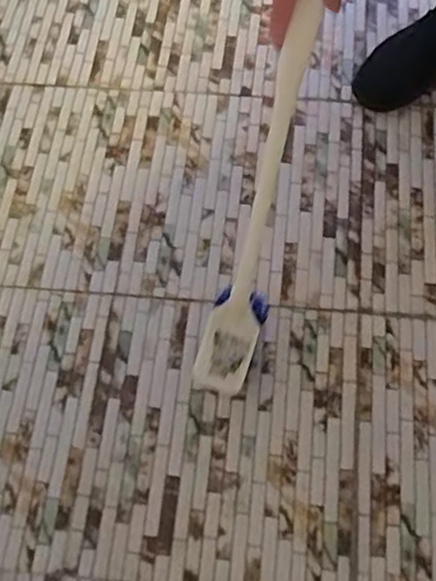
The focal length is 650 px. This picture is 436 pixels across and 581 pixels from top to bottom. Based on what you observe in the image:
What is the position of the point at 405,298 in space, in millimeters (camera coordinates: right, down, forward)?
(232, 9, 804)

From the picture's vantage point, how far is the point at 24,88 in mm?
944

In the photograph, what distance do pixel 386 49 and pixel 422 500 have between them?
0.581 meters

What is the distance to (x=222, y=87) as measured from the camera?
917 mm

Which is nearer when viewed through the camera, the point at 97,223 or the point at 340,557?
the point at 340,557

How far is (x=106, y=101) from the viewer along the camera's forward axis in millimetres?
927

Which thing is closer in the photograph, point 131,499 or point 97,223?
point 131,499

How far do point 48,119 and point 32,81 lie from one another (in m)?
0.075

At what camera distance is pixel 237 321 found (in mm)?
735

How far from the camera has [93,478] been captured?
0.780 metres

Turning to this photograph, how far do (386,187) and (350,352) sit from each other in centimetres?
22.6

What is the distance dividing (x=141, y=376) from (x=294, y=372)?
0.182m

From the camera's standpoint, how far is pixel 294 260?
0.830 m

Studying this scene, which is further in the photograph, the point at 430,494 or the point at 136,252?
the point at 136,252

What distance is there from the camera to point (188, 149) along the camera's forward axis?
2.913ft

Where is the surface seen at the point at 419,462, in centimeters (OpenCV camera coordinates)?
(22.7, 18.9, 75.1)

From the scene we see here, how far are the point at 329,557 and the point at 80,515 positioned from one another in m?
0.273

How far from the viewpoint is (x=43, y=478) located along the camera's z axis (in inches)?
30.99

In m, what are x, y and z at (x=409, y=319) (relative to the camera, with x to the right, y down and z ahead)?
(0.234, 0.034, 0.795)

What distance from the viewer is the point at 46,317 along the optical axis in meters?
0.840

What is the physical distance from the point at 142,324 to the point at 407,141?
429 millimetres
